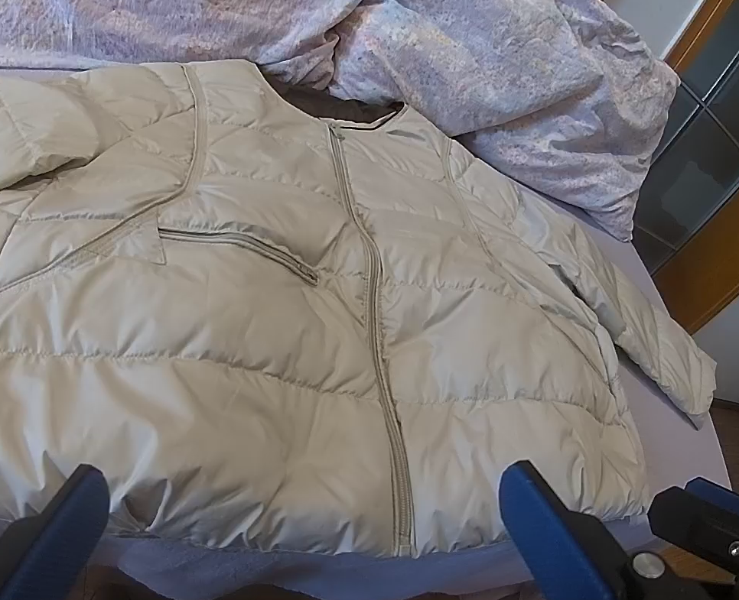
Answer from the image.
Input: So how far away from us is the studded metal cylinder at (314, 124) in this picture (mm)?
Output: I can't spot any studded metal cylinder.
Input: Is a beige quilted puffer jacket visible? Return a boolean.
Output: true
